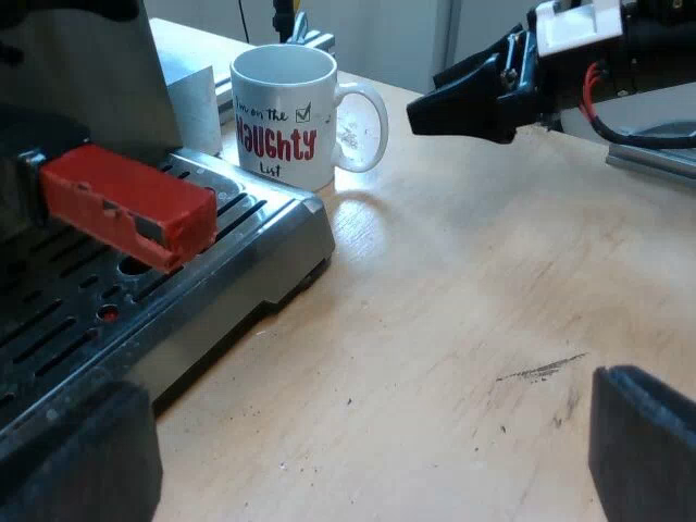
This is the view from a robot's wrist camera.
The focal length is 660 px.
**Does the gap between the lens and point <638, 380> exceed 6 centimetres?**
yes

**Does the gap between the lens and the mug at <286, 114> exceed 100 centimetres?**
no

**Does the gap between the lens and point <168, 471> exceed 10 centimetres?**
yes

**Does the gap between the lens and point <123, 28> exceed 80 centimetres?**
no

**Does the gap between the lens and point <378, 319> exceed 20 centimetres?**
yes

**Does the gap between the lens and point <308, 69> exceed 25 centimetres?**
yes

